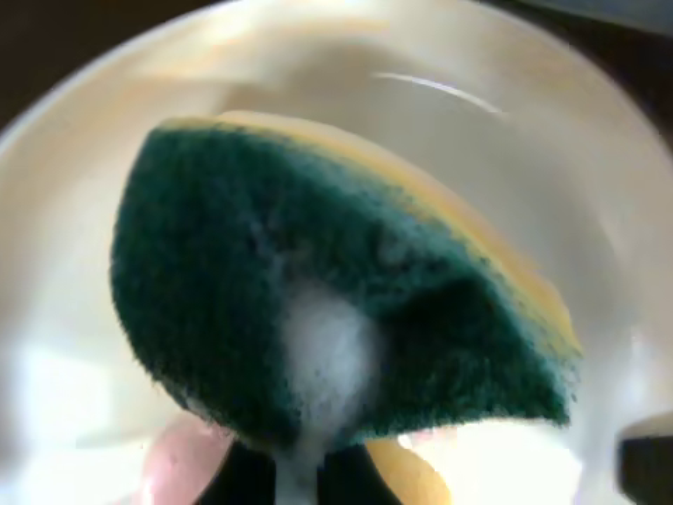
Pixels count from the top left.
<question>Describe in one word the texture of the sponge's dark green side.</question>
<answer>rough</answer>
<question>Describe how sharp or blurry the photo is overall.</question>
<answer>rather blurry</answer>
<question>What's the as-the-crow-flies distance from the plate at (7,337) to the point at (659,188)? Answer in a sentence.</question>
<answer>Measured in 3D, the distance from the plate at (7,337) to the point at (659,188) is 0.174 metres.</answer>
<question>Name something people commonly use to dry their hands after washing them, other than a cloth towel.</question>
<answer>paper towels</answer>
<question>What distance is the plate at (7,337) from the camera at? Answer in a sentence.</question>
<answer>The depth at the plate at (7,337) is 0.088 metres.</answer>
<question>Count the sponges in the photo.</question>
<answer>one</answer>
